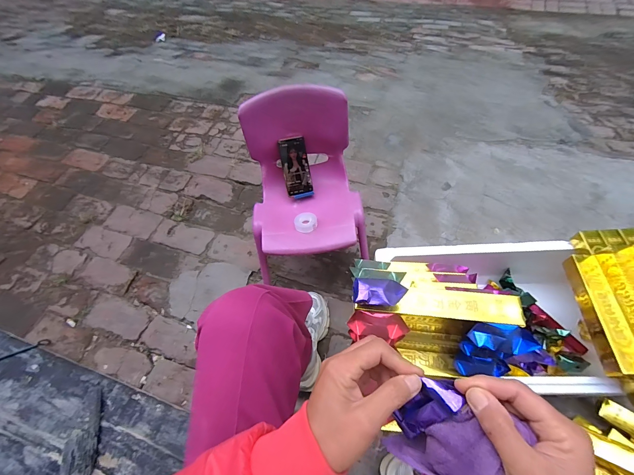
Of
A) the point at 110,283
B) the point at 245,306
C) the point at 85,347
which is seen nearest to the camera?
the point at 245,306

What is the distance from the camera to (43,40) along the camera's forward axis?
1.797 m

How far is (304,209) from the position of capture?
82.2 centimetres

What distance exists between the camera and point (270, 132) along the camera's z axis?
0.764 metres

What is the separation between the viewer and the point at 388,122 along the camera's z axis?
4.101 feet

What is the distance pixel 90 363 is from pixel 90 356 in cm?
2.1

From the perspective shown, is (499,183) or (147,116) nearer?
(499,183)

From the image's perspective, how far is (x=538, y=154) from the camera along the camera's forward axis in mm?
1059

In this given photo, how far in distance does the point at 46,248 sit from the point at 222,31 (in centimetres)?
175.7

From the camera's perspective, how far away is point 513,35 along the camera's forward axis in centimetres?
183.6

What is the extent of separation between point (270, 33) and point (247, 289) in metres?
2.110

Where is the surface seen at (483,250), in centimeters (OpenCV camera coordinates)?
(42.1, 3.2, 73.3)

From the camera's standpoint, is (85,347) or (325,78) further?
(325,78)

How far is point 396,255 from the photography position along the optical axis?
2.433 ft

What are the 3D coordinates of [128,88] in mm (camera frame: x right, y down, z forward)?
(-1004, -794, 1547)

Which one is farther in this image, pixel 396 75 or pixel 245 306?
pixel 396 75

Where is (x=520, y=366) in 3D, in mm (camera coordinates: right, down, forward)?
(461, 292, 659)

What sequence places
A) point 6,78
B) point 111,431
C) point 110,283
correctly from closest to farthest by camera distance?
point 111,431
point 110,283
point 6,78

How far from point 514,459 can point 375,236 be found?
80.7cm

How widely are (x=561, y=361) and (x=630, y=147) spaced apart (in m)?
0.931

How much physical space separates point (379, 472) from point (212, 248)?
2.748ft

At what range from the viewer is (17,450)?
78.4 centimetres

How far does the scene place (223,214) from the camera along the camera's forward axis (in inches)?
45.01
